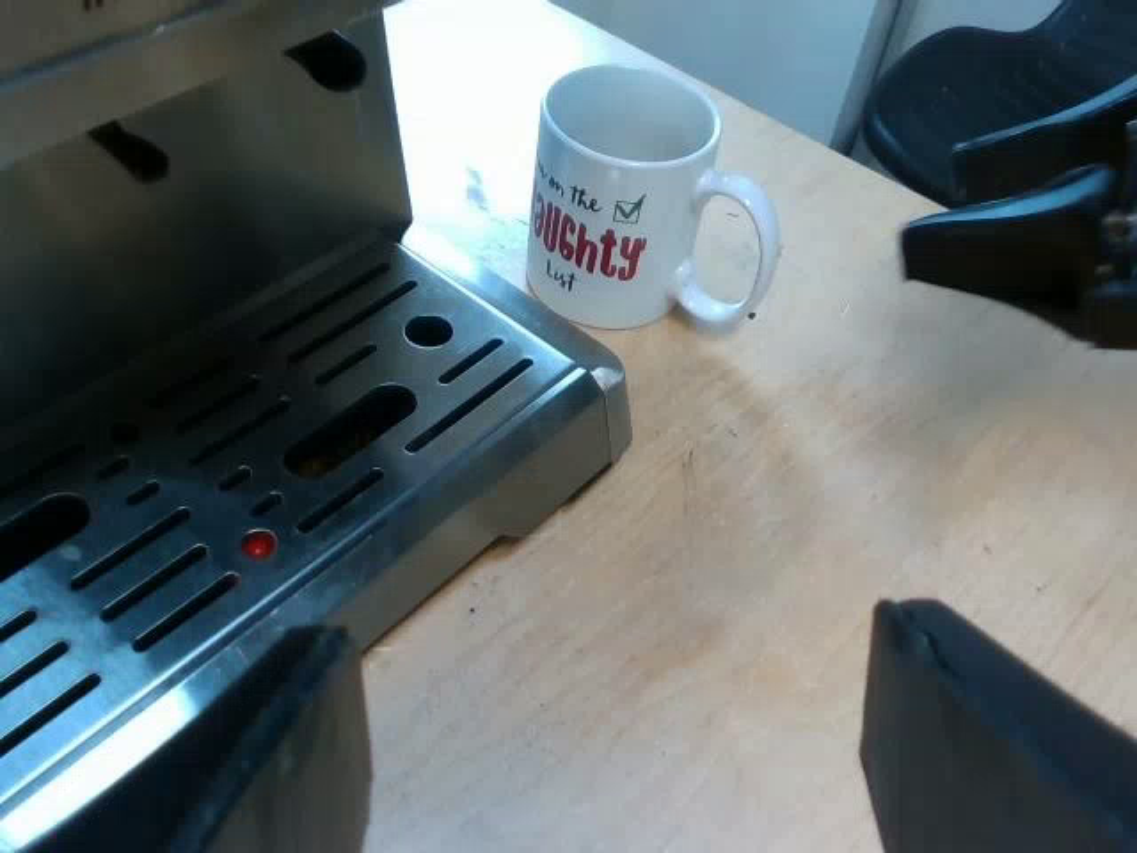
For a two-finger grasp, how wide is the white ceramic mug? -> About 104 mm, judging by the image.
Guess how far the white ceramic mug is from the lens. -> Roughly 454 mm from the viewpoint.
